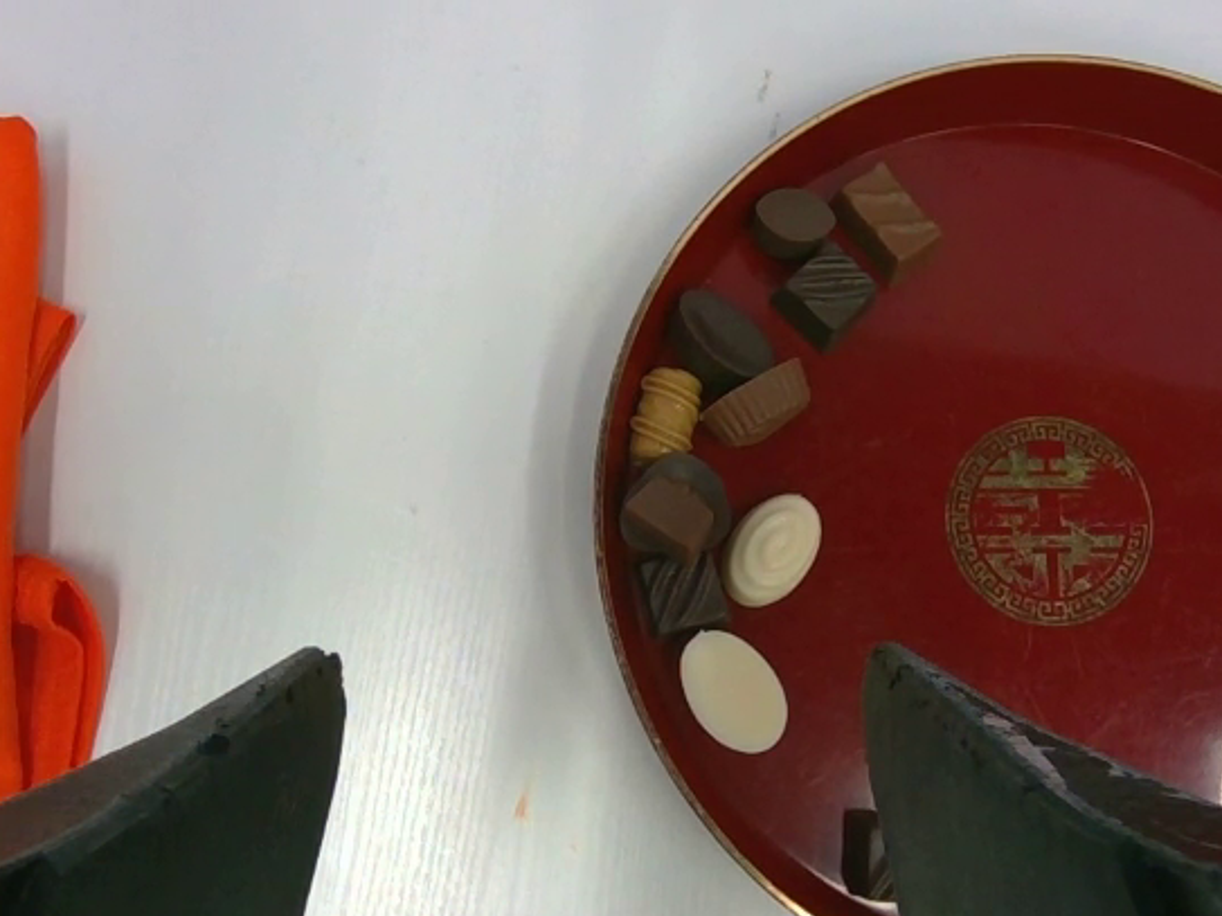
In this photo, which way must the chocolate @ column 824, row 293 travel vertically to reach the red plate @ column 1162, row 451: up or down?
down
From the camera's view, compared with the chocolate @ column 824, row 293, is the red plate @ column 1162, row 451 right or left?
right
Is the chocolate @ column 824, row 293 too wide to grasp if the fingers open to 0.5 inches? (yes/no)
yes
